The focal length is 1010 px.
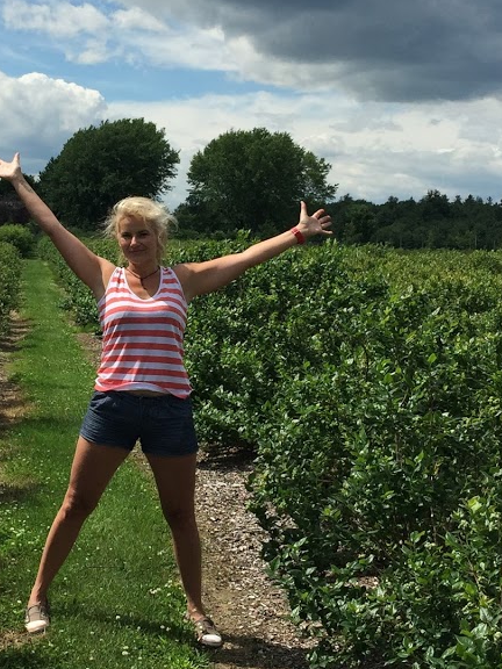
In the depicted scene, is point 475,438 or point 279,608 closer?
point 475,438

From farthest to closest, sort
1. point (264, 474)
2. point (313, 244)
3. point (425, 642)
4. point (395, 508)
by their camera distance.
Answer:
point (313, 244)
point (264, 474)
point (395, 508)
point (425, 642)

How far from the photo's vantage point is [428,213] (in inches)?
2741

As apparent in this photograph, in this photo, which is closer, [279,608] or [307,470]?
[307,470]

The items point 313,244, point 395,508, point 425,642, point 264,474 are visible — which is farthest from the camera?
point 313,244

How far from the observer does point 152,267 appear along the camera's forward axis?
475cm

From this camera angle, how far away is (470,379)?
5.49 m

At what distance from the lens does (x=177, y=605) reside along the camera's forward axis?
5566 millimetres

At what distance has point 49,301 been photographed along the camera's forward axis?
30.3 m

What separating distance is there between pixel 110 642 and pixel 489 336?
2.85m

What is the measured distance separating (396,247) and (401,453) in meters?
24.6

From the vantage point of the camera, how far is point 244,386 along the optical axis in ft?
28.6

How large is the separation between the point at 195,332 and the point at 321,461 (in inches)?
225

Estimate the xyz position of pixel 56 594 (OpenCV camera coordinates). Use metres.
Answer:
(-1.08, 1.43, 5.49)

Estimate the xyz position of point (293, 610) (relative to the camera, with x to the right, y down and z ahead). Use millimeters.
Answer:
(185, 1258, 4656)

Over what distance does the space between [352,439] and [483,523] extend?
1.15m

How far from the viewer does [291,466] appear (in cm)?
503

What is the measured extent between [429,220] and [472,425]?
61.6 metres

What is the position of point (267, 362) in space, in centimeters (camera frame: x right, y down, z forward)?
(13, 24, 868)

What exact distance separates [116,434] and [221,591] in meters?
1.87

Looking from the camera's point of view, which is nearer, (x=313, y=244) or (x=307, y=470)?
(x=307, y=470)

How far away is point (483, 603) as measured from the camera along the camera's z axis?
2.99 m

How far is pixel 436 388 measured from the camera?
208 inches
